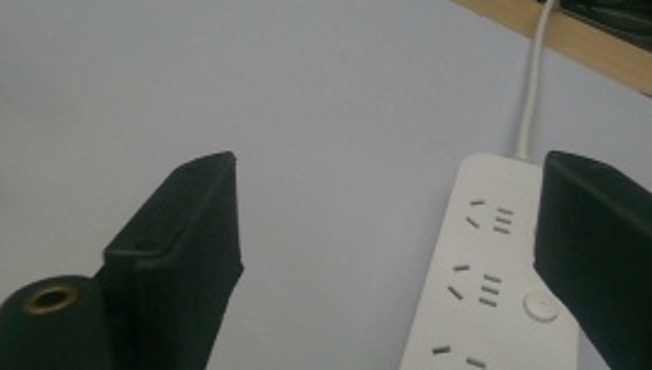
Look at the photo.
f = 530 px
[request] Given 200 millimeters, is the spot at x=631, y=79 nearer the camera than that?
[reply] No.
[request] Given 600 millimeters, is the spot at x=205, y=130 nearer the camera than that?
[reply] Yes.
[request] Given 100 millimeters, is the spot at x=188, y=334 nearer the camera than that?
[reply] Yes.
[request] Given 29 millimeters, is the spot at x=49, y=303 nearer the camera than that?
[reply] No.
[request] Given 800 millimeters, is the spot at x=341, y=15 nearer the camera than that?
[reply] Yes.
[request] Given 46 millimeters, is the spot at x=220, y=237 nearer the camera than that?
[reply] No.
